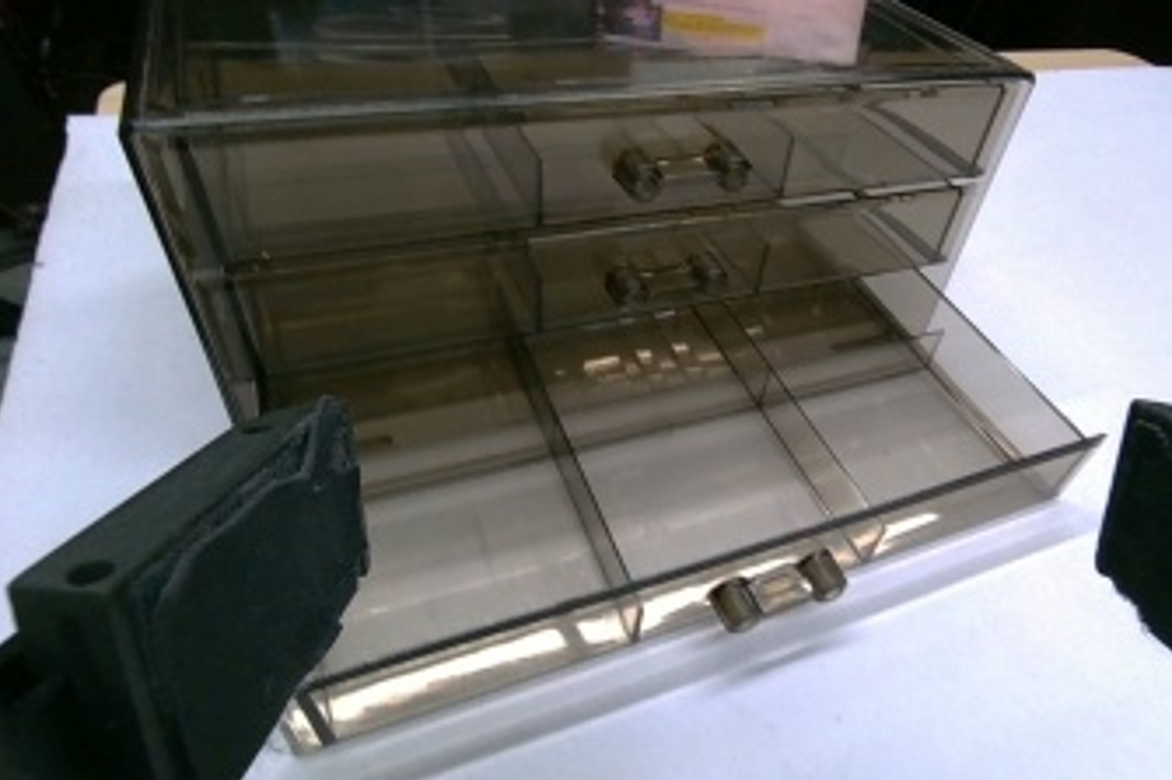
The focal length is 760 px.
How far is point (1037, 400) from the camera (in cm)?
24.3
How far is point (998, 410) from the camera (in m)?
0.264
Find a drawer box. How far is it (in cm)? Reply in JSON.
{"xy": [575, 243], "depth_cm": 20.2}
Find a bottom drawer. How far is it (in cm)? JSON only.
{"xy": [641, 477], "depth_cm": 23.2}
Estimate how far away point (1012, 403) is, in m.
0.256
